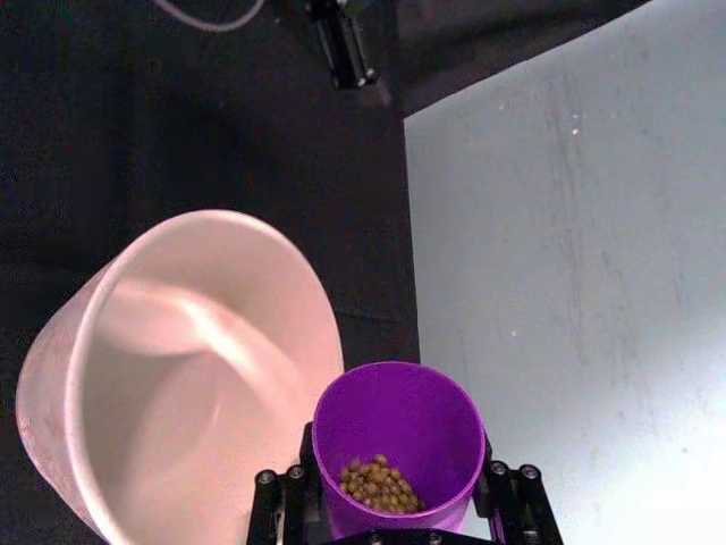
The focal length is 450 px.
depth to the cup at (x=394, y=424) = 17cm
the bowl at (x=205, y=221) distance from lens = 17cm
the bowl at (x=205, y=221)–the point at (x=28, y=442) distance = 10cm
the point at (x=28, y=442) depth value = 16cm
